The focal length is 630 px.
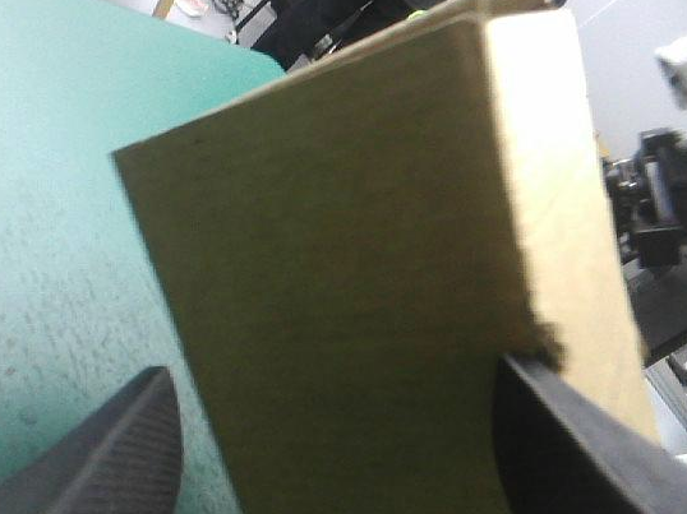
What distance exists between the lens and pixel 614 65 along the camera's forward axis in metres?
3.730

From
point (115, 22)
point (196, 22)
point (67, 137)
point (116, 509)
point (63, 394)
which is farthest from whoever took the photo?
point (196, 22)

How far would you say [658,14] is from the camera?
3.602 metres

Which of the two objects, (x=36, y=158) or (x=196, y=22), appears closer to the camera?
(x=36, y=158)

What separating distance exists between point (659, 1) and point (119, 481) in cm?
420.4

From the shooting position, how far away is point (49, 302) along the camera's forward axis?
0.364 m

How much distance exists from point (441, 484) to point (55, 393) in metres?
0.265

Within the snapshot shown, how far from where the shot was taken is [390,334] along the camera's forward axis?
0.129m

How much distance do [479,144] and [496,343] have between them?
1.48 inches

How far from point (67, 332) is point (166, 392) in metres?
0.285

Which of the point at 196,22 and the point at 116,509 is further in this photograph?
the point at 196,22

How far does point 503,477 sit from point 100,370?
0.303m

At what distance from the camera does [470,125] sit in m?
0.112

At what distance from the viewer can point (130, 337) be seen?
0.399m

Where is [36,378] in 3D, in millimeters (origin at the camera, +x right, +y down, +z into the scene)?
(-160, 63, 331)

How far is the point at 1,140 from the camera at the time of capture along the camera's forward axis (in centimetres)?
41.1

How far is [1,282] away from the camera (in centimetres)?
34.8

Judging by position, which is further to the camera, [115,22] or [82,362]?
[115,22]

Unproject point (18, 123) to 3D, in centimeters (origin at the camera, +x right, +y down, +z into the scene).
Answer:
(-22.5, -9.3, 43.3)

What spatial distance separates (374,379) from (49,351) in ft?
0.893

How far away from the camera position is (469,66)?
0.110m

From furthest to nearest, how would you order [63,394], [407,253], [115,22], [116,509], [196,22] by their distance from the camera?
1. [196,22]
2. [115,22]
3. [63,394]
4. [407,253]
5. [116,509]

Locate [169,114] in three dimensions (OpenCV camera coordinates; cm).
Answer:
(-16.9, -13.9, 60.8)
